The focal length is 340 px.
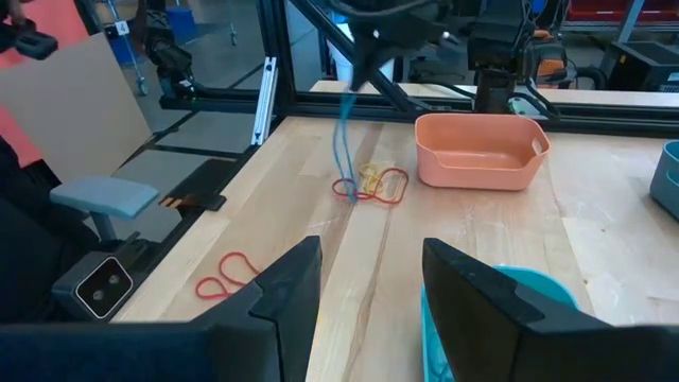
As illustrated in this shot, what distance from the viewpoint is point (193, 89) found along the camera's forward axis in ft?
2.29

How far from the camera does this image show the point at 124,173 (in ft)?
6.96

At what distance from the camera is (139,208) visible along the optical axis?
2.330ft

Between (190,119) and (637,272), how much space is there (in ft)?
9.41

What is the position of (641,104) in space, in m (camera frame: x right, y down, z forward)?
(0.515, -0.154, 0.581)

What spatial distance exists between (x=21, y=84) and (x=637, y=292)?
2.34 meters

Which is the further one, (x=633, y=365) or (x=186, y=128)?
(x=186, y=128)

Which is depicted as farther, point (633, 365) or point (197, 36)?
point (197, 36)

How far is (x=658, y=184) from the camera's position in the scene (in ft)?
1.27

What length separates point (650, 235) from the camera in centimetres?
35.6

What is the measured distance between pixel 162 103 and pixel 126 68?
275.3 centimetres

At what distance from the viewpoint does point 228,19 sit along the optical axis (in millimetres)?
4045

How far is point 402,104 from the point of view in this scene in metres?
0.57

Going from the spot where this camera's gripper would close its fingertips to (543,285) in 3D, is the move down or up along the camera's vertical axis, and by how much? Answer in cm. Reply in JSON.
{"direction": "down", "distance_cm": 4.9}

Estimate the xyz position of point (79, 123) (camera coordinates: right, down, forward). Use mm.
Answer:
(-1491, -405, 1949)

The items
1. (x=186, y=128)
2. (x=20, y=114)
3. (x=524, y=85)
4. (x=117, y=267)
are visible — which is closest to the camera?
(x=117, y=267)

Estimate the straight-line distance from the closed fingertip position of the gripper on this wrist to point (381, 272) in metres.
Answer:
0.24

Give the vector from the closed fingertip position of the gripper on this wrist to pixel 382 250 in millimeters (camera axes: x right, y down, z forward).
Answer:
(34, 41, 253)

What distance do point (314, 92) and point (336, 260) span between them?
40.5 centimetres

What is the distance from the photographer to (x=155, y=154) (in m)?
2.28

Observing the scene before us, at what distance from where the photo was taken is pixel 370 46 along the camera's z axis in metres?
0.37

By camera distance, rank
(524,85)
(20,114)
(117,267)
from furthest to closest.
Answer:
(20,114)
(524,85)
(117,267)

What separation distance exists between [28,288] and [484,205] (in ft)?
2.47

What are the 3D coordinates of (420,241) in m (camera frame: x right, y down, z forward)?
(0.087, 0.050, 0.369)

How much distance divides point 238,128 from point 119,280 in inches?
91.21

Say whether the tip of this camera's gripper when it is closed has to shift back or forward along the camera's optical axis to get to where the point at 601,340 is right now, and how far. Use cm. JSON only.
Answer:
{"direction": "back", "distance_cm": 6.6}

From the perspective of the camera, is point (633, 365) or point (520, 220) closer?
point (633, 365)
